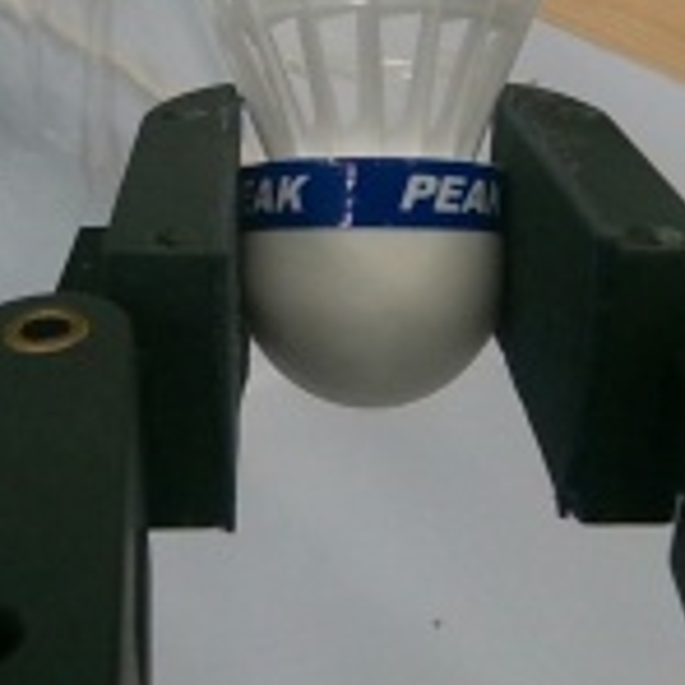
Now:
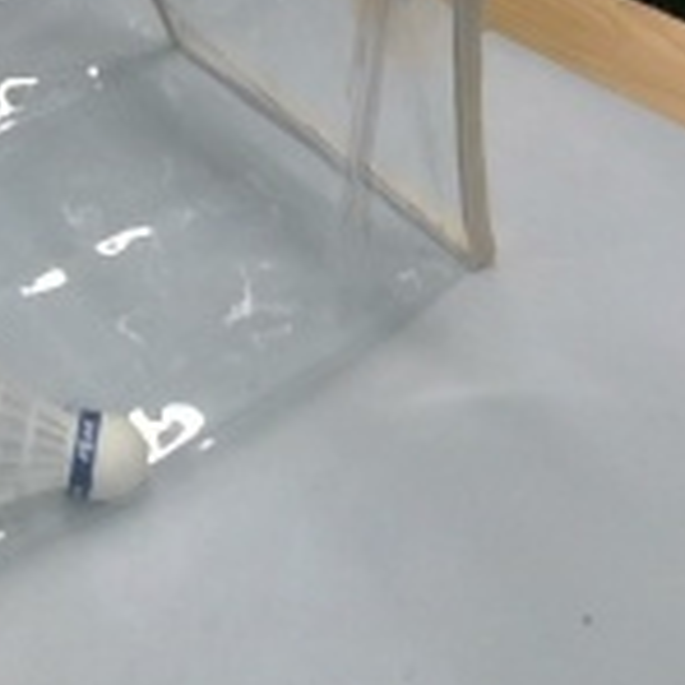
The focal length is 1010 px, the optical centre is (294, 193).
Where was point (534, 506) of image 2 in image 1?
[375, 501]
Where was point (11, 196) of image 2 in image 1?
out of view
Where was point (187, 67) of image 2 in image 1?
out of view
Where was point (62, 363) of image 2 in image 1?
out of view
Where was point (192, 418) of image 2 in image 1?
out of view
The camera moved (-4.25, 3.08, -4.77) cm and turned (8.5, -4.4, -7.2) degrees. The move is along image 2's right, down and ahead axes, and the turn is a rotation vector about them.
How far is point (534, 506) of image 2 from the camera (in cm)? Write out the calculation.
Match in image 1: (375, 501)
Lens distortion: small
With the camera's turn undone = (375, 501) rotated by (-8.5, 4.4, 7.2) degrees = (409, 690)
Parallax in y = 690 - 506 = 184 px
Pixels from centre = 690 - 193 = 497 px
Depth = (focal length * move down - pixels from centre * move ahead) / parallax = (1010 * 3.08 - 497 * (-4.77)) / 184 = (3110.8 - (-2370.69)) / 184 = 5481.49 / 184 = 29.8 cm
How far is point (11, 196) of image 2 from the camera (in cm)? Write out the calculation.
Match in image 1: out of view, so can't triangulate
Estimated depth ≈ 41.8 cm
